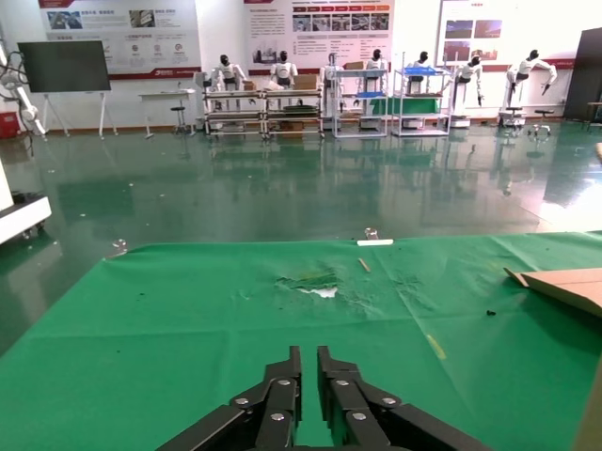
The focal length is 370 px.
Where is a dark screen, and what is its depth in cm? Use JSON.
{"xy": [65, 66], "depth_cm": 504.1}
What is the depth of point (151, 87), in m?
5.353
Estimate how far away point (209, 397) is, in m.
0.388
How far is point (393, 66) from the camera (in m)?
5.279
